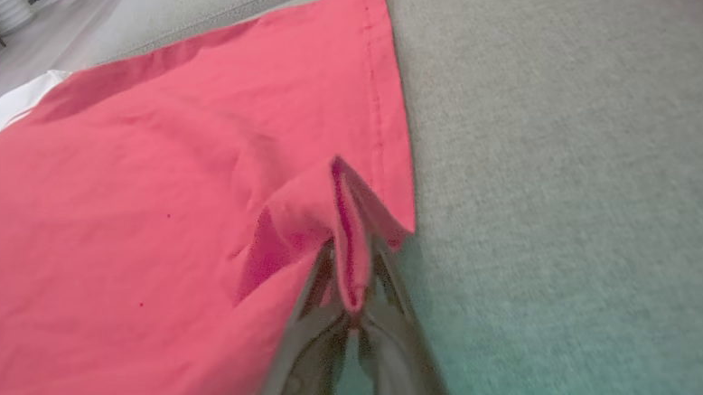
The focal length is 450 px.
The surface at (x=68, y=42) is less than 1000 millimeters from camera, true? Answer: no
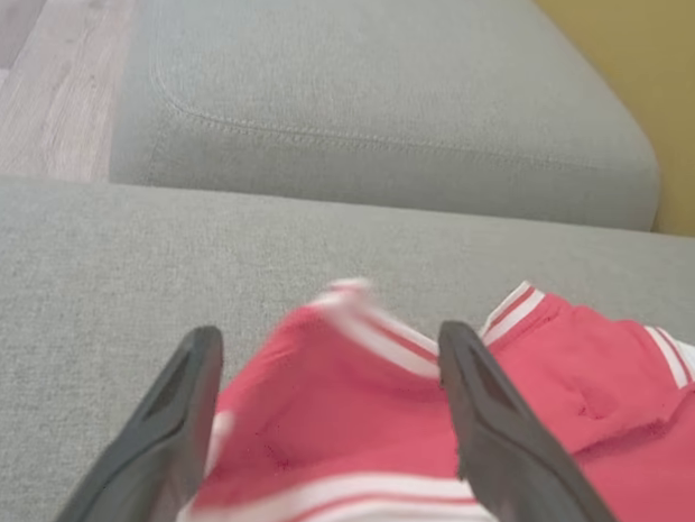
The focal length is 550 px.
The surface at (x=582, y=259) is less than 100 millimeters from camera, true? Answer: no
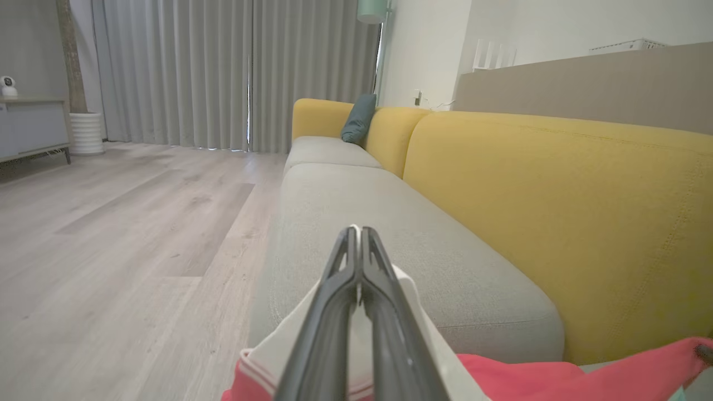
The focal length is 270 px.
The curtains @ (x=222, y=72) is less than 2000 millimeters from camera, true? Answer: no
